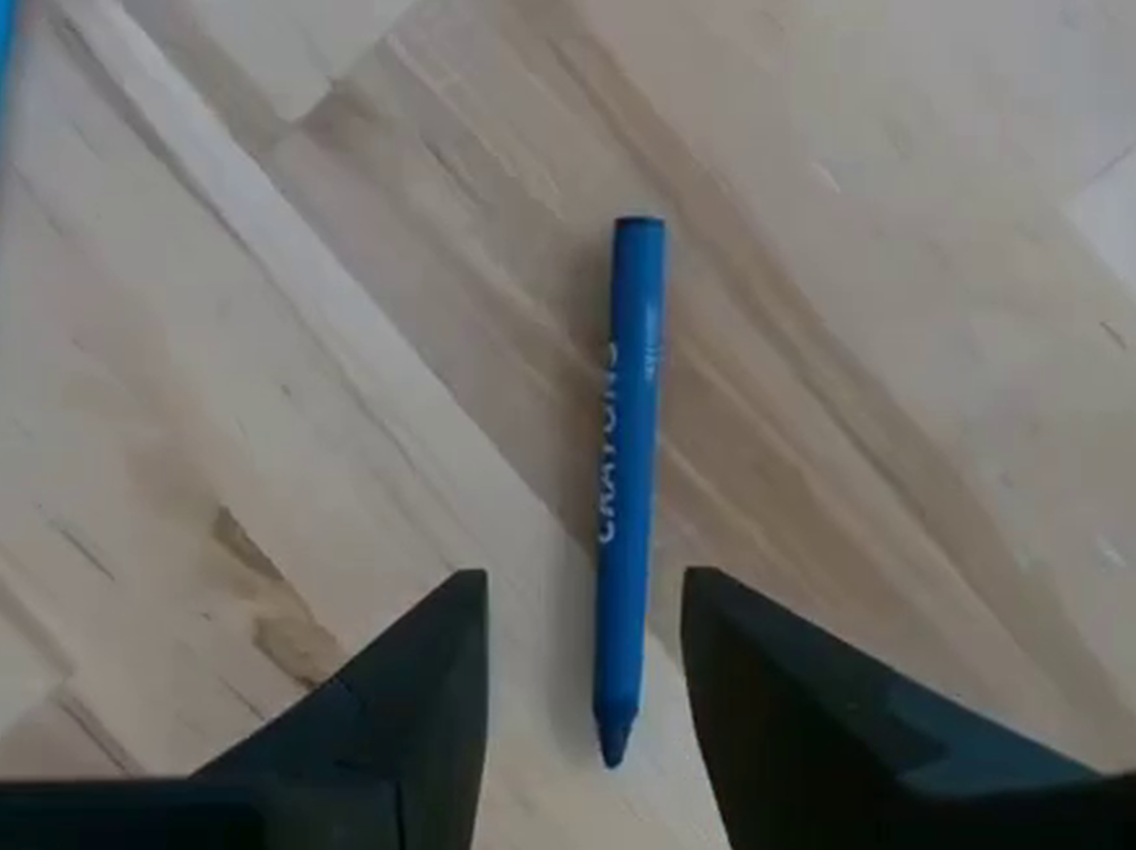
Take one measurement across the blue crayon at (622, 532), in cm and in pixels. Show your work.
Real size ~ 8.8 cm
Edges: (608, 765), (642, 220)
Size in the image = sqrt((642 - 608)**2 + (765 - 220)**2) = 546 px
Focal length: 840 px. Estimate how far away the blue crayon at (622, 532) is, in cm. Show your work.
Distance from the camera = focal length * real size / size in the image = 840 * 8.8 / 546 = 13.5 cm
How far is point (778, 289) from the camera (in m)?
0.129
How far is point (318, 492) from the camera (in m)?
0.145
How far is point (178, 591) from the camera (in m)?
0.151
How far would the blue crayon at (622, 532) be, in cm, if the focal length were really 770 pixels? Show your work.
Distance from the camera = focal length * real size / size in the image = 770 * 8.8 / 546 = 12.4 cm
